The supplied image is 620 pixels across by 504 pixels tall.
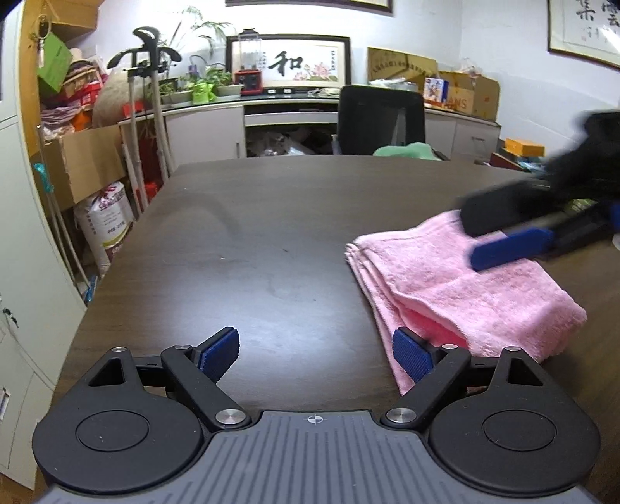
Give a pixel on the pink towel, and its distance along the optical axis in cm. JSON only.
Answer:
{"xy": [465, 295], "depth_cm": 20.1}

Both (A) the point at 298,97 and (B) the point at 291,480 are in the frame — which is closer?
(B) the point at 291,480

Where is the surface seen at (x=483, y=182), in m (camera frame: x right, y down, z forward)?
(0.356, -0.173, 0.533)

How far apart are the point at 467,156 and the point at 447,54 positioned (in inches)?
39.88

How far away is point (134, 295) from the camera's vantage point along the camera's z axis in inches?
9.06

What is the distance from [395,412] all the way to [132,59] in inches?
60.41

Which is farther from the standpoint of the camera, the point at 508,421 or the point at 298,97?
the point at 298,97

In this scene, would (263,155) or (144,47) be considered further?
(263,155)

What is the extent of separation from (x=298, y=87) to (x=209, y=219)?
185.4 centimetres

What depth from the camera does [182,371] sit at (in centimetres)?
8.0

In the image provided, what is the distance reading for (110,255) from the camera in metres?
1.307

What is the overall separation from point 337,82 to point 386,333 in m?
2.107

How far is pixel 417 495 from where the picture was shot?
3.7 cm

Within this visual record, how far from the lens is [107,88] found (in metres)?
1.162

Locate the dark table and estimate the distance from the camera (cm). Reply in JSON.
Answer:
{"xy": [271, 232], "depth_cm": 32.3}

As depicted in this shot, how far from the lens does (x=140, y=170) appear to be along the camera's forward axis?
1216 mm

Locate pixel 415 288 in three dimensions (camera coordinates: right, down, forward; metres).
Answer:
(0.077, 0.020, 0.218)

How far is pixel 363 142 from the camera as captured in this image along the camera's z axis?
1.358 metres

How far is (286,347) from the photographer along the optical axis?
0.649 ft
